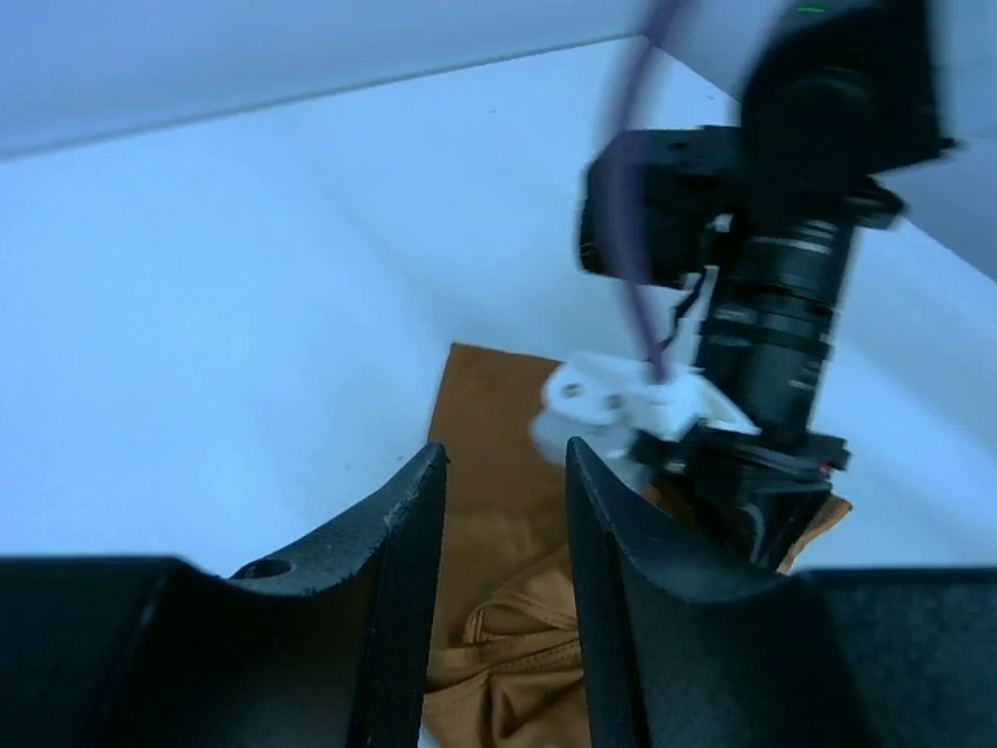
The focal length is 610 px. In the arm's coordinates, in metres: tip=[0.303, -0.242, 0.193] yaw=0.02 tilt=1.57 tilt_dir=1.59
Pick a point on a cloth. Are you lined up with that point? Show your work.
Cloth: pixel (503, 681)
Spot straight below the gripper: (436, 658)
Offset right in the image: about 0.031 m
Offset up in the image: about -0.011 m
Image right, in the arm's axes = (cos(yaw), sin(yaw)) = (cos(0.02), sin(0.02)) = (1.000, 0.020)
Image up, in the arm's axes = (-sin(yaw), cos(yaw)) = (-0.020, 1.000)
Move = offset right * image right + offset up * image up = 0.031 * (1.000, 0.020) + (-0.011) * (-0.020, 1.000) = (0.031, -0.010) m
Goal = tip + move = (0.303, -0.242) + (0.031, -0.010) = (0.334, -0.252) m
Distance to move = sqrt(0.031^2 + (-0.010)^2) = 0.033 m
Lined up (within 0.02 m)? 0.033 >= 0.02, so no
